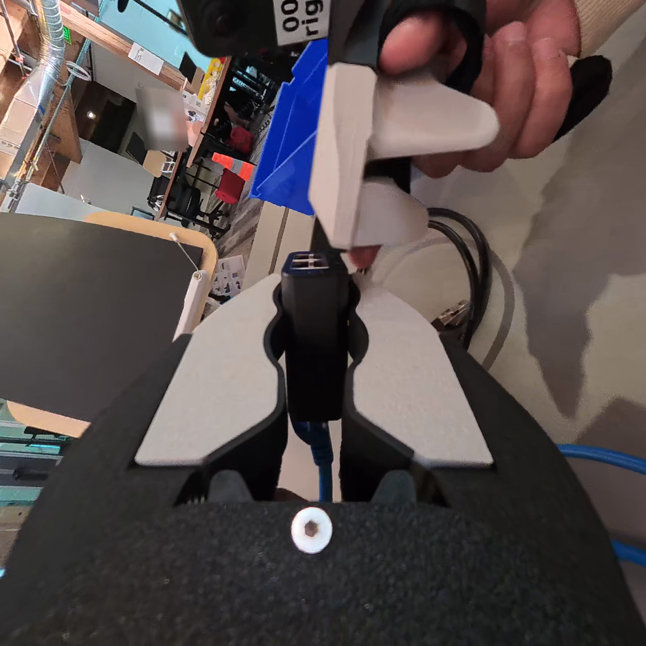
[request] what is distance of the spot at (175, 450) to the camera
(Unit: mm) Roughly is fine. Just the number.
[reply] 65
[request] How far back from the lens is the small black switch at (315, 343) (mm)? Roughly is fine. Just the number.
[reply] 111
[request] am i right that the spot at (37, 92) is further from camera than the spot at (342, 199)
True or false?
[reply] true
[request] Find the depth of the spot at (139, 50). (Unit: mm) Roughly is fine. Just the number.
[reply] 4607
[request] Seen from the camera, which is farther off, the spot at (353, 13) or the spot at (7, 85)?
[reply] spot at (7, 85)
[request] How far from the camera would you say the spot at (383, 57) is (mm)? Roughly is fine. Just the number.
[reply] 102
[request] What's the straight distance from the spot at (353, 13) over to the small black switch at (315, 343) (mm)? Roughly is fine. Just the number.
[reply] 105
